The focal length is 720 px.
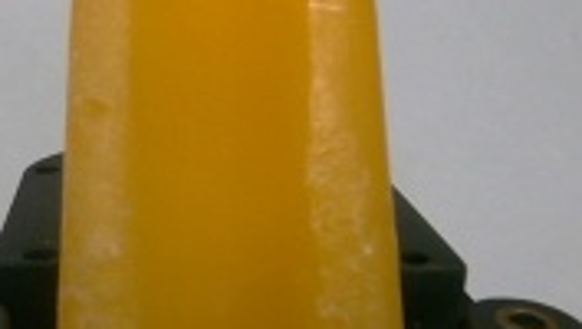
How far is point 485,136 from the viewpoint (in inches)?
10.80

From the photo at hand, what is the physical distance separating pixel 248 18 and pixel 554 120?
0.753 ft

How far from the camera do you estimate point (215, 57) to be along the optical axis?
7.8 centimetres

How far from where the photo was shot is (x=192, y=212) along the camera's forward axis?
0.073 metres

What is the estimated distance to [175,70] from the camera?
77 mm

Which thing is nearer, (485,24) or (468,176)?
(468,176)

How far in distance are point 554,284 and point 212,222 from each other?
21.1 cm

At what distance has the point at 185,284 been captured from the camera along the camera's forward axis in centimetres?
7.0

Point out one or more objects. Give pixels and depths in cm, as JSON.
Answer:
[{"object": "orange block", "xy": [228, 241], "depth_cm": 7.2}]

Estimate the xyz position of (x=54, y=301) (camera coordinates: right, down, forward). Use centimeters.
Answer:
(-2.8, 1.6, 8.0)

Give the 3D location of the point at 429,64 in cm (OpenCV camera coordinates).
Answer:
(4.8, -3.6, 28.0)

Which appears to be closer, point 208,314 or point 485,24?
point 208,314

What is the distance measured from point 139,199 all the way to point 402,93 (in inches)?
8.16

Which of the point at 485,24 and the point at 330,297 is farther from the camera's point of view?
the point at 485,24

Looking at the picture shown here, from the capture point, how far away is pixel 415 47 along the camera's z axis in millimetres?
281

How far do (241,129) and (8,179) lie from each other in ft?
0.519

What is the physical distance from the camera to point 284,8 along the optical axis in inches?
3.21

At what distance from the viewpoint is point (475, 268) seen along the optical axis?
251 millimetres
